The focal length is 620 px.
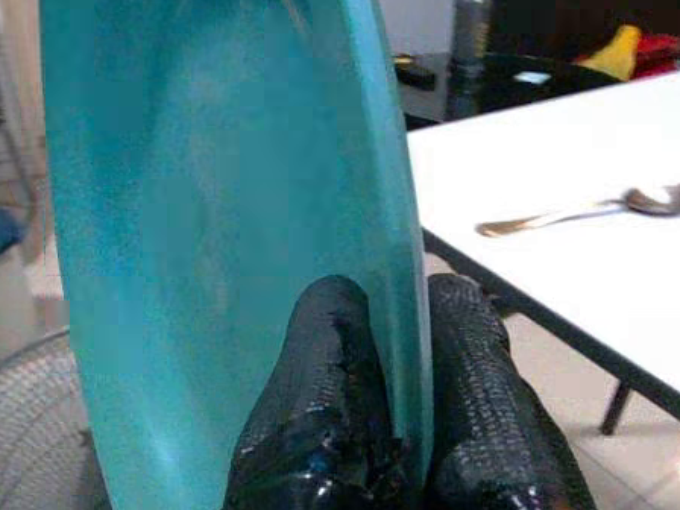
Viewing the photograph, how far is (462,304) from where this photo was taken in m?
0.08

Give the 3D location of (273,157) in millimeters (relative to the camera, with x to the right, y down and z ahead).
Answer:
(-13, -20, 125)

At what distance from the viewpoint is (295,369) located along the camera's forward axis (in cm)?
6.9

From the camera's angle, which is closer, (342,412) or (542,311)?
(342,412)

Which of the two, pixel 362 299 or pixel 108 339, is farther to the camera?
pixel 108 339

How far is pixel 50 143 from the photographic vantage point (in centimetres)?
19.9

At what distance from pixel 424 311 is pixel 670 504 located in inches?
42.36

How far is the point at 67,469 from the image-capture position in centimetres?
57.0

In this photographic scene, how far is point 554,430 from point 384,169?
0.03m

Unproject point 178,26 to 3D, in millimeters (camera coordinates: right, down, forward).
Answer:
(-42, -59, 157)

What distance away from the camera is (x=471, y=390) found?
2.61 inches

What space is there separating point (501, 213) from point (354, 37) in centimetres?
41.9

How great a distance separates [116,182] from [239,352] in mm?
80

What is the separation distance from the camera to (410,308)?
65 mm

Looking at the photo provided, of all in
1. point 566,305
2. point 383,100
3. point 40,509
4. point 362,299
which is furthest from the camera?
point 40,509

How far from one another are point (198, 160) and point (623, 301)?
0.983 feet

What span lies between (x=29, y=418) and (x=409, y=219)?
0.59 m

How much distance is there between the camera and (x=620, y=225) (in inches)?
17.56

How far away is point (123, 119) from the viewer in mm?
190

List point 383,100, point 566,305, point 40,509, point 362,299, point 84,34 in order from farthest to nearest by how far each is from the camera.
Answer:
point 40,509 → point 566,305 → point 84,34 → point 362,299 → point 383,100

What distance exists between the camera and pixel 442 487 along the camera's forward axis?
6.2cm

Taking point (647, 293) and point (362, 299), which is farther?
point (647, 293)

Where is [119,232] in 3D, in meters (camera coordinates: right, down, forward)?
(-0.075, -0.007, 0.207)
